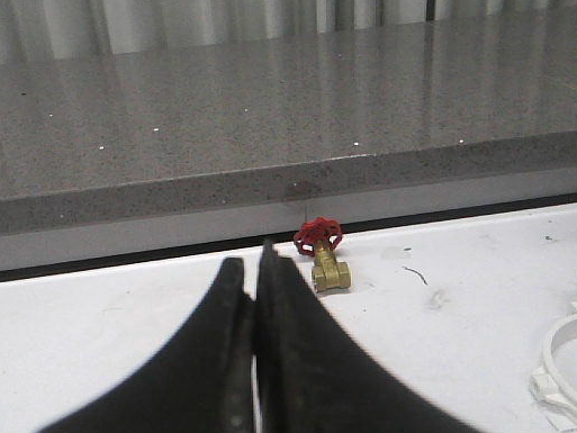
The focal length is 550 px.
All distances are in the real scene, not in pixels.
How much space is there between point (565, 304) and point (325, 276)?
0.692 feet

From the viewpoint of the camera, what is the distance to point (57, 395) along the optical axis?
1.467 ft

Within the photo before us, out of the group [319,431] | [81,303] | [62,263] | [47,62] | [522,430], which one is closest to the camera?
[319,431]

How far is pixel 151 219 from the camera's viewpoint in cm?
58.7

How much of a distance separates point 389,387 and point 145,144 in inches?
24.23

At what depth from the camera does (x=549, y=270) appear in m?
0.56

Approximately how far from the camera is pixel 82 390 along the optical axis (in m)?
0.45

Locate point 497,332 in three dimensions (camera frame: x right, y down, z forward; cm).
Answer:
(17.5, 9.6, 48.6)

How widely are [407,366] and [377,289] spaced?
0.10 meters

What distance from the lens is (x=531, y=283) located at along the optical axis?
21.21 inches

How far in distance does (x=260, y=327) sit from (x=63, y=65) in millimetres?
1060

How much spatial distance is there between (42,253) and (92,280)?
0.06 meters

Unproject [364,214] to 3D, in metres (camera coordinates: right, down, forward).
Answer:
(0.086, -0.003, 0.630)

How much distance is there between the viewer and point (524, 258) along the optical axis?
575 millimetres

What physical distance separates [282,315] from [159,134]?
61.9cm

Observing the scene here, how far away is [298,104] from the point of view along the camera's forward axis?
0.75m

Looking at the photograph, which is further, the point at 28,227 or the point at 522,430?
the point at 28,227

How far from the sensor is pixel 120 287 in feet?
1.86

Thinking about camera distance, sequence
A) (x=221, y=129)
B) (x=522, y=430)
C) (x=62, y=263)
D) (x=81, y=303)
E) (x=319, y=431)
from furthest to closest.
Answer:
(x=221, y=129) → (x=62, y=263) → (x=81, y=303) → (x=522, y=430) → (x=319, y=431)

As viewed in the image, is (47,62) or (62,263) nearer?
(62,263)

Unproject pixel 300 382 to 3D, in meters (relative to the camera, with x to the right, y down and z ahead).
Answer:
(0.002, 0.022, 0.075)

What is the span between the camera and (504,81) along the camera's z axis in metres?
0.78

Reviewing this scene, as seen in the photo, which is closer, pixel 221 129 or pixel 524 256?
pixel 524 256
